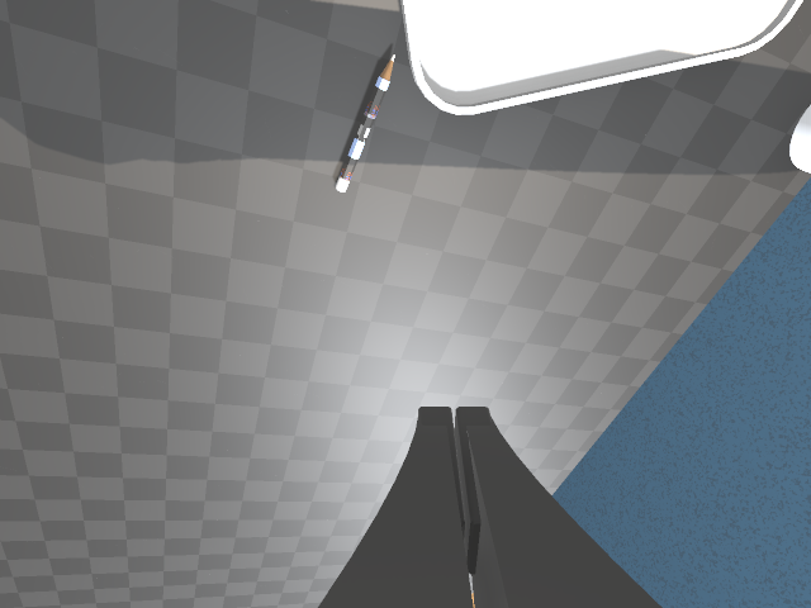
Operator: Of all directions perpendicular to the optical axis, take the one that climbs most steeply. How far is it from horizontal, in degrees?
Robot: 37 degrees
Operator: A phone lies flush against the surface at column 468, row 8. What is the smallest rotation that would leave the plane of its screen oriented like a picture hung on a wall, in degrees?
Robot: 90 degrees
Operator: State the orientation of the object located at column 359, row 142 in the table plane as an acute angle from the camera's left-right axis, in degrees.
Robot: 64 degrees
